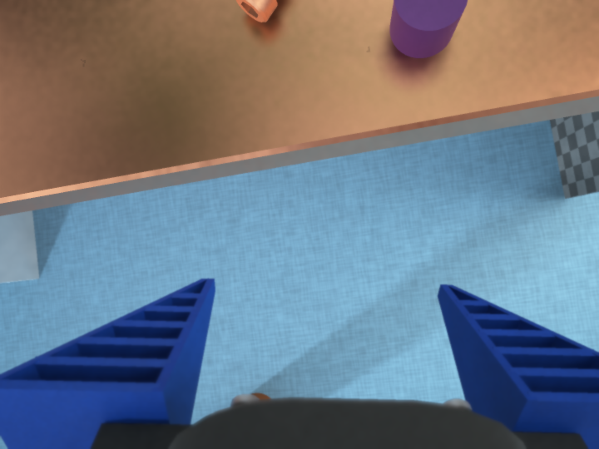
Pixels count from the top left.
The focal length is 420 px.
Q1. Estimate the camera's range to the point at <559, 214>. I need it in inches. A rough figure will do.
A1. 33 inches

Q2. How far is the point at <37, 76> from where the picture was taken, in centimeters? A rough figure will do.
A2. 19 centimeters

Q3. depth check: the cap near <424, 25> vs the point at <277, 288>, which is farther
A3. the point at <277, 288>

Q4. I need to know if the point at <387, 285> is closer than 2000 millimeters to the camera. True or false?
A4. true

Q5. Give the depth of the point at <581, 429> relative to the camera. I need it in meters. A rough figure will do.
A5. 0.08 meters

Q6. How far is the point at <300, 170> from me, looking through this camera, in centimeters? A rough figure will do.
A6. 92 centimeters

